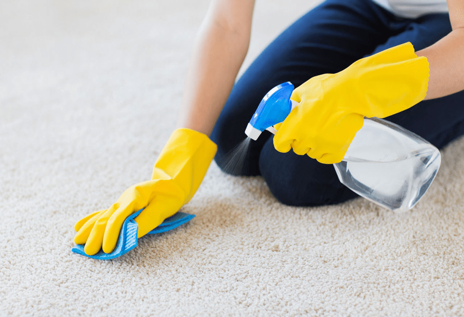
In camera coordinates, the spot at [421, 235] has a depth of 0.872 m.
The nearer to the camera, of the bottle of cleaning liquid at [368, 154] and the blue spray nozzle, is the blue spray nozzle.
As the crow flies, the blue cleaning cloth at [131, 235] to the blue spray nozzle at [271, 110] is 0.258 m.
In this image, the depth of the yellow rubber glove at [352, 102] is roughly 0.732 m.
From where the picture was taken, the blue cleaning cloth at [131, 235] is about 0.799 m away.
